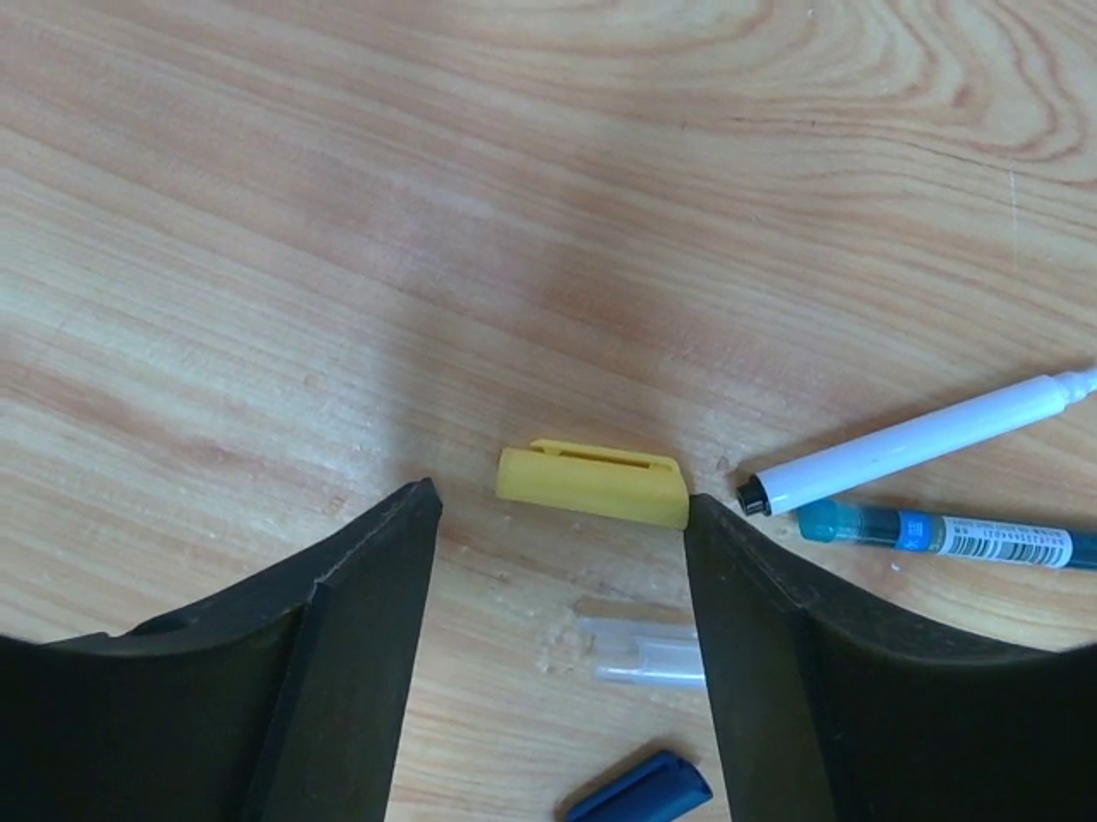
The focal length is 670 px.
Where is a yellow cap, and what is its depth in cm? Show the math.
Position in the image: (592, 485)
Endpoints: (499, 463), (687, 495)
Size in pixels = √((687 − 499)² + (495 − 463)²) = 191 px
Actual size ≈ 4.1 cm
Distance = focal length × actual size / size in pixels = 670 × 4.1 / 191 = 14.4 cm
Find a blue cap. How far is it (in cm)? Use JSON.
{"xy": [643, 792], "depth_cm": 16.5}
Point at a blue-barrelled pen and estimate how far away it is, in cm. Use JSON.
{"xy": [952, 535], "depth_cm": 14.7}
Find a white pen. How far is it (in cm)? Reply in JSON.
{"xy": [926, 446], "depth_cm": 14.3}
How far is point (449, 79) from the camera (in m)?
0.13
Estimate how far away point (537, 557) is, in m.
0.16
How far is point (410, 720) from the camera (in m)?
0.17
